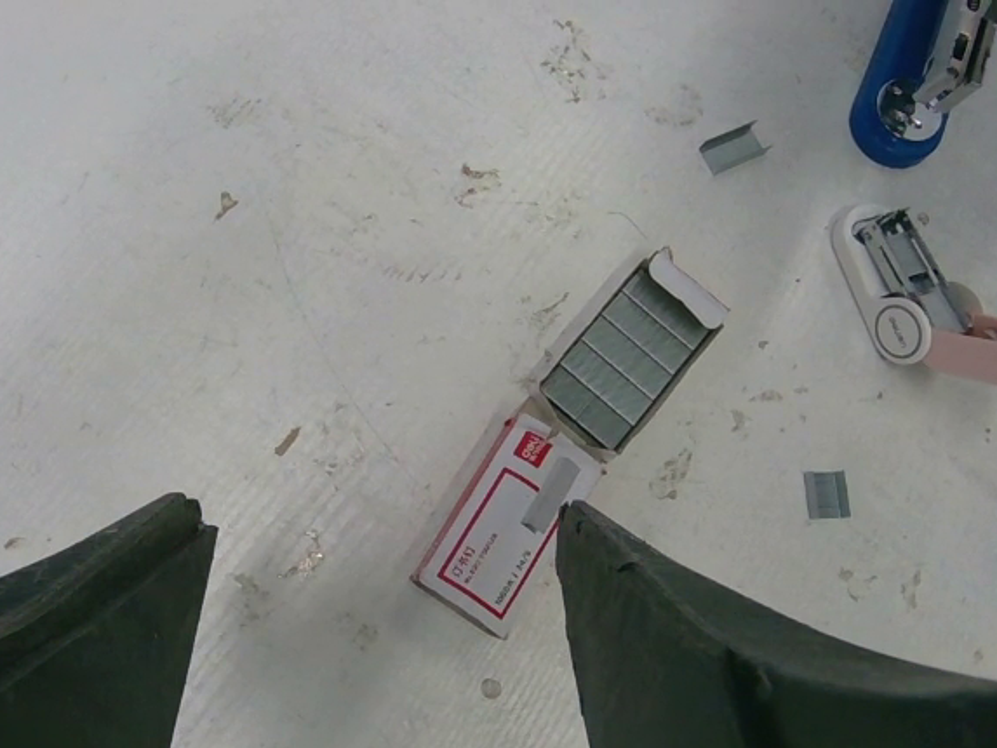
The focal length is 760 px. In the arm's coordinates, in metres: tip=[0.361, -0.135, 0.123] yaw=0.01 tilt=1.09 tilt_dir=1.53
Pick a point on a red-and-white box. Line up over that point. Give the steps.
Red-and-white box: pixel (538, 474)
Spot straight below the gripper: (356, 542)
Offset right in the picture ~ 0.059 m
Offset up in the picture ~ 0.021 m
Picture right, in the arm's axes = (cos(yaw), sin(yaw)) = (cos(0.01), sin(0.01)) = (1.000, 0.010)
Picture up, in the arm's axes = (-sin(yaw), cos(yaw)) = (-0.010, 1.000)
Move = offset right * picture right + offset up * picture up = 0.059 * (1.000, 0.010) + 0.021 * (-0.010, 1.000) = (0.059, 0.022) m
Target = tip + move = (0.361, -0.135) + (0.059, 0.022) = (0.420, -0.113) m
Length of the move = sqrt(0.059**2 + 0.022**2) = 0.063 m
Already lined up (within 0.02 m)? 0.063 >= 0.02, so no
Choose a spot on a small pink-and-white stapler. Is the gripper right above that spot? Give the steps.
Small pink-and-white stapler: pixel (931, 329)
Spot straight below the gripper: (356, 542)
Offset right in the picture ~ 0.208 m
Offset up in the picture ~ 0.078 m
Picture right, in the arm's axes = (cos(yaw), sin(yaw)) = (cos(0.01), sin(0.01)) = (1.000, 0.010)
Picture up, in the arm's axes = (-sin(yaw), cos(yaw)) = (-0.010, 1.000)
Move = offset right * picture right + offset up * picture up = 0.208 * (1.000, 0.010) + 0.078 * (-0.010, 1.000) = (0.207, 0.080) m
Target = tip + move = (0.361, -0.135) + (0.207, 0.080) = (0.568, -0.055) m
Length of the move = sqrt(0.207**2 + 0.080**2) = 0.222 m
Lined up (within 0.02 m)? 0.222 >= 0.02, so no
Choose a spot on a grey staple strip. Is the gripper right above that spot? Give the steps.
Grey staple strip: pixel (829, 505)
Spot straight below the gripper: (356, 542)
Offset right in the picture ~ 0.176 m
Offset up in the picture ~ 0.015 m
Picture right, in the arm's axes = (cos(yaw), sin(yaw)) = (cos(0.01), sin(0.01)) = (1.000, 0.010)
Picture up, in the arm's axes = (-sin(yaw), cos(yaw)) = (-0.010, 1.000)
Move = offset right * picture right + offset up * picture up = 0.176 * (1.000, 0.010) + 0.015 * (-0.010, 1.000) = (0.176, 0.017) m
Target = tip + move = (0.361, -0.135) + (0.176, 0.017) = (0.537, -0.118) m
Length of the move = sqrt(0.176**2 + 0.017**2) = 0.177 m
Lined up (within 0.02 m)? 0.177 >= 0.02, so no
